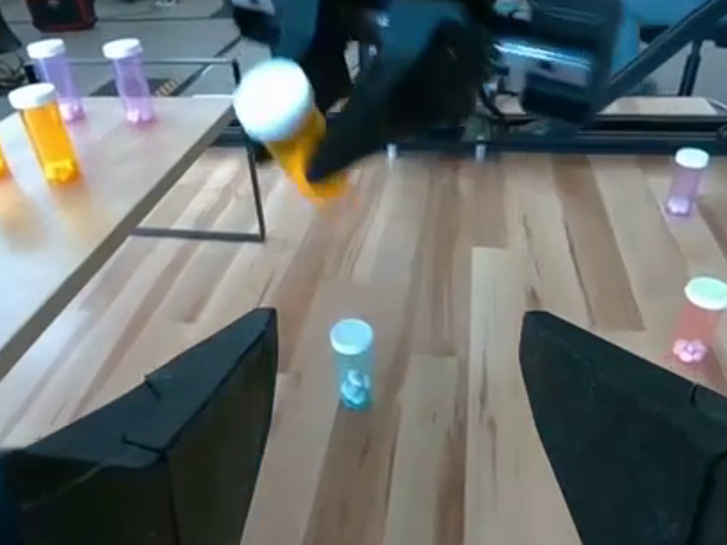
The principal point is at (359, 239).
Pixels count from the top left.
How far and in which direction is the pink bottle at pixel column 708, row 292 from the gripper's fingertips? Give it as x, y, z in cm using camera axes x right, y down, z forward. [22.3, 1.8, 27.2]
